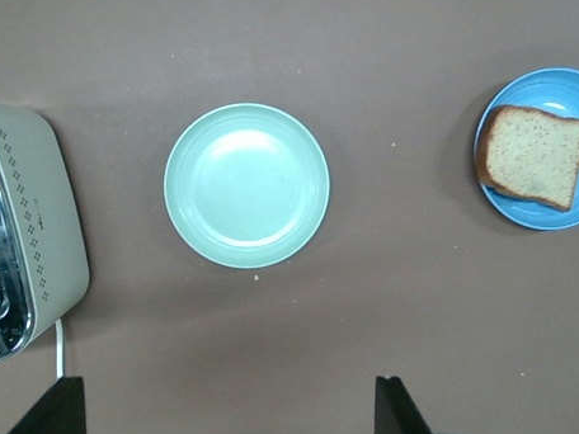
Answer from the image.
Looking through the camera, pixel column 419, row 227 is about 63.6 cm away.
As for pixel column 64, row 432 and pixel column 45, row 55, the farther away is pixel column 45, row 55.
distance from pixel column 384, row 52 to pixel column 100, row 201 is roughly 39.6 cm
